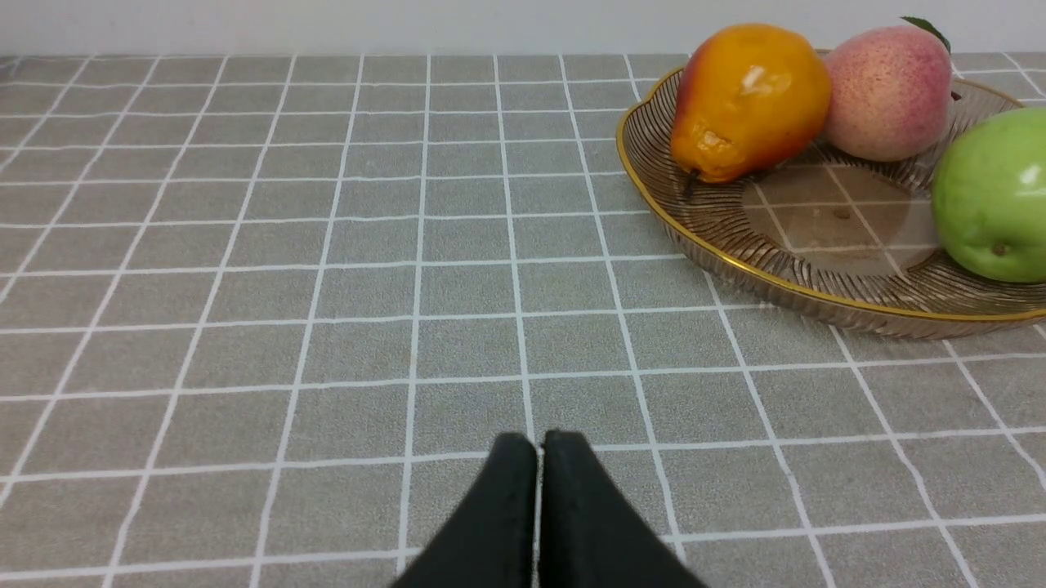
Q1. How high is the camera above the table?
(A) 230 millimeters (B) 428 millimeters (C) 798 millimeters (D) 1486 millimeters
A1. A

